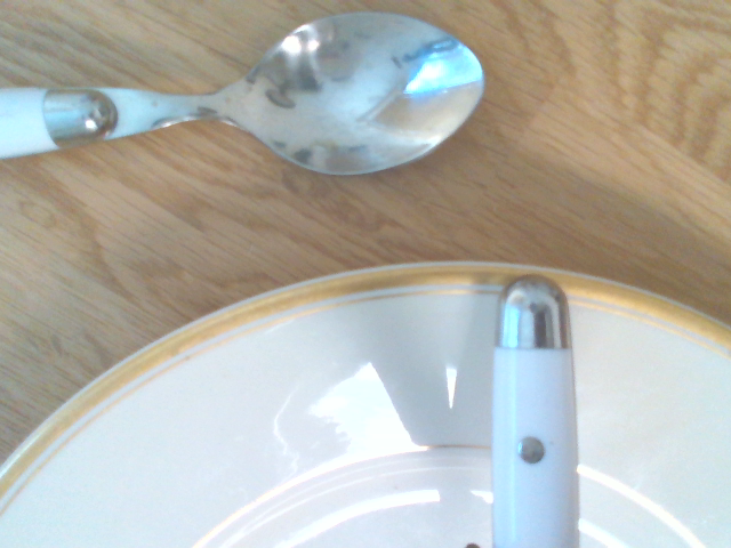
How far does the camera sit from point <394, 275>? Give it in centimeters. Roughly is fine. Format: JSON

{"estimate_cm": 15}

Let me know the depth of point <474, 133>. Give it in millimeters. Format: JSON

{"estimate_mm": 169}

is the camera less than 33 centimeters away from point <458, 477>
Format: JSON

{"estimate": true}

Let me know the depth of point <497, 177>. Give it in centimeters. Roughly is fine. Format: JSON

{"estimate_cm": 17}

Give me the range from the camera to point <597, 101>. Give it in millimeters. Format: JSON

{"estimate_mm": 169}

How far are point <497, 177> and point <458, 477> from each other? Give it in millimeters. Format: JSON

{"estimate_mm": 73}

